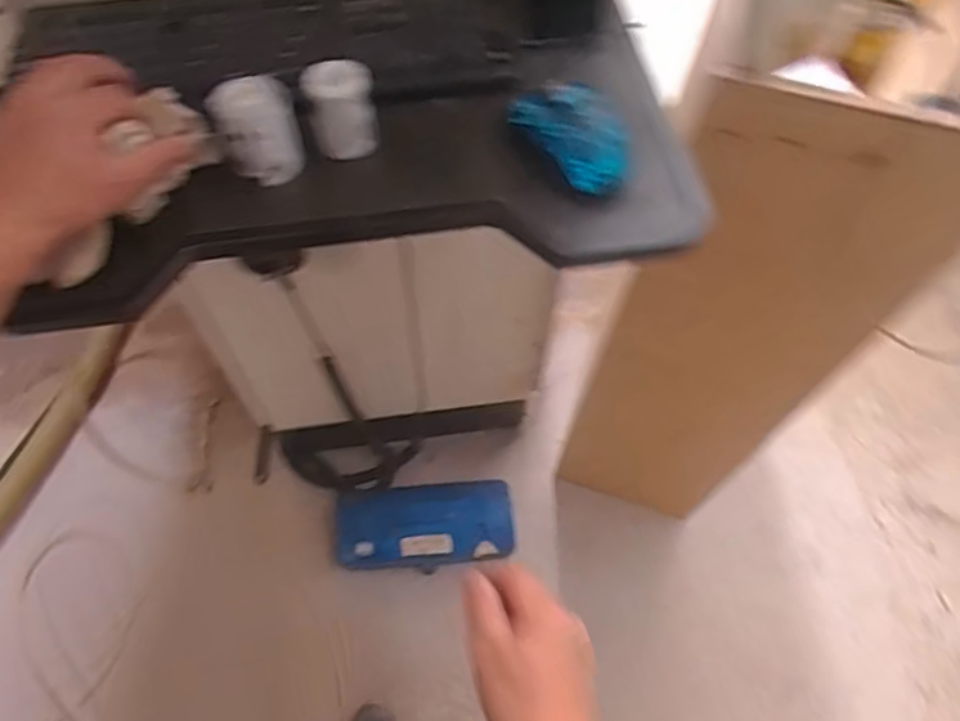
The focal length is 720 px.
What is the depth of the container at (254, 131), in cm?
56.1
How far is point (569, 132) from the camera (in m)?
0.546
